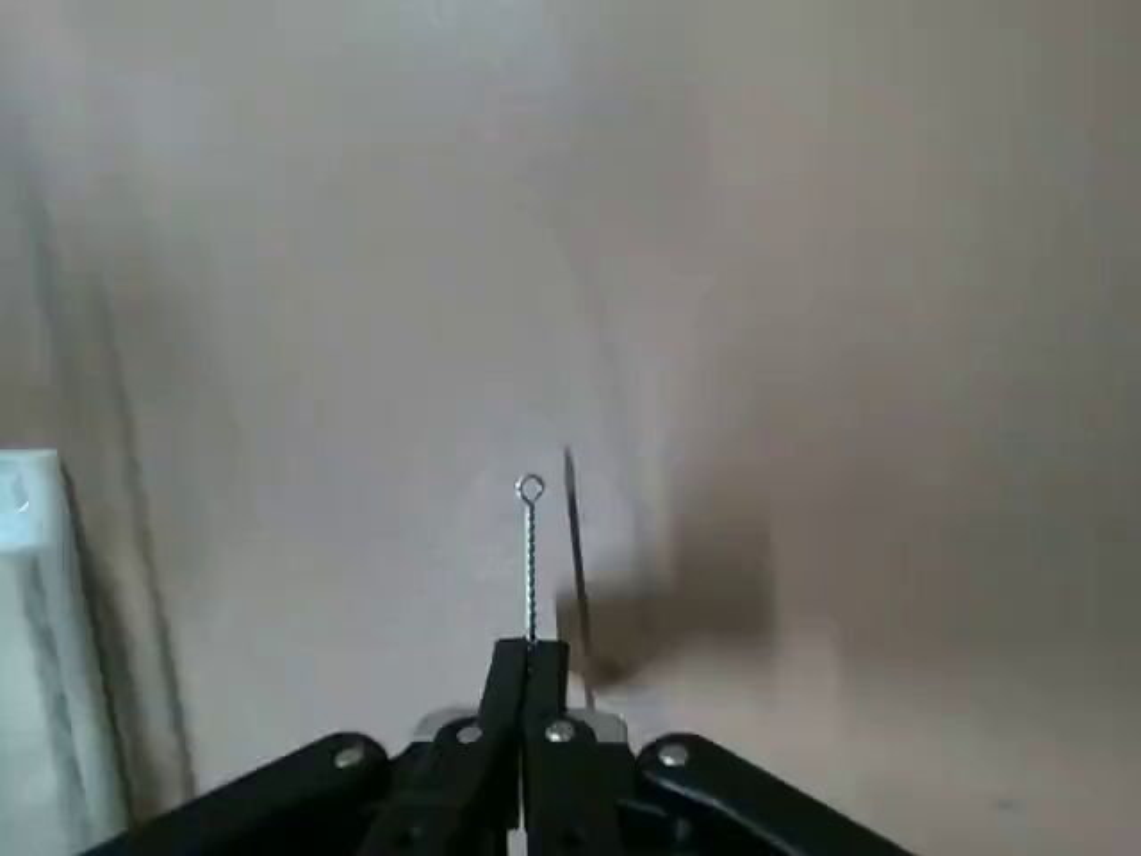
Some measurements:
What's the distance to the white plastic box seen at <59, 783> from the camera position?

Approximately 0.263 m.

